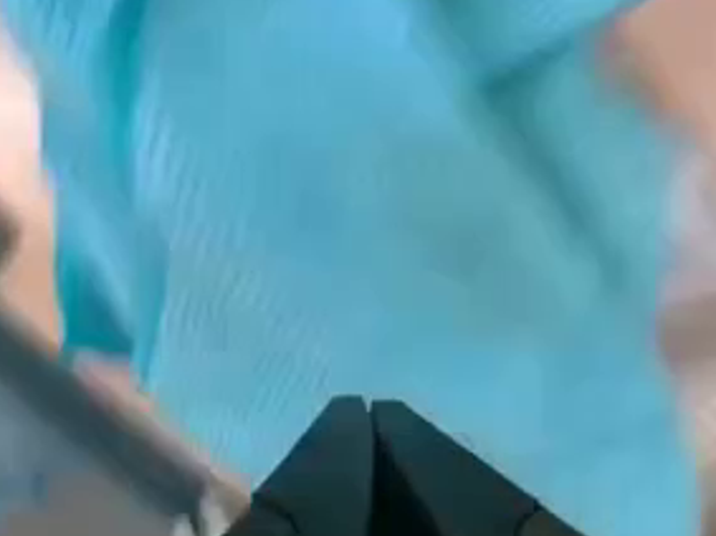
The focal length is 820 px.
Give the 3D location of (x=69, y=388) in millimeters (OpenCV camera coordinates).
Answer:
(-74, 31, 204)

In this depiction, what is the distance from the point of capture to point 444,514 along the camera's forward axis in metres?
0.07

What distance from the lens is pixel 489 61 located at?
16.1 cm

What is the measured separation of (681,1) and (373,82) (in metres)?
0.07

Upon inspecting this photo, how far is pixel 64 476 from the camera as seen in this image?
0.698ft

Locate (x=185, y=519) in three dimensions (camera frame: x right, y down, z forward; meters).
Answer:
(-0.046, 0.067, 0.215)

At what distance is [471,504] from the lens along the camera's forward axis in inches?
2.93

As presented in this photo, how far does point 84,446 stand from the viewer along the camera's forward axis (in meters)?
0.21

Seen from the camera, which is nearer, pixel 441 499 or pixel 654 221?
pixel 441 499

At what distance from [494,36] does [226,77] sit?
0.05 meters

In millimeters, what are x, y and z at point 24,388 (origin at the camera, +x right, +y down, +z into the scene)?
(-86, 31, 205)

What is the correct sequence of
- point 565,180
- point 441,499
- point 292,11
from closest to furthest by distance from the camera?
point 441,499
point 292,11
point 565,180

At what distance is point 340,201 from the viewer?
0.16 metres

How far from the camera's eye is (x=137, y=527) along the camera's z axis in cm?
21.6

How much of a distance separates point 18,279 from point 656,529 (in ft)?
0.52

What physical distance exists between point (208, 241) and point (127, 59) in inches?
1.50

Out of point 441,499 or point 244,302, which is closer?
point 441,499

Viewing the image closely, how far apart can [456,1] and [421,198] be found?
0.04 meters

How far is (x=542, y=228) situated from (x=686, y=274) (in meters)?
0.04

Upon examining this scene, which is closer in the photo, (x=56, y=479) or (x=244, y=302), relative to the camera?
(x=244, y=302)

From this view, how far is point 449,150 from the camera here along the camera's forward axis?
0.16 meters

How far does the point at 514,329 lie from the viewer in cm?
17.5

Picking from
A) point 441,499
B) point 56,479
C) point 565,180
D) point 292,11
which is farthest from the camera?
point 56,479
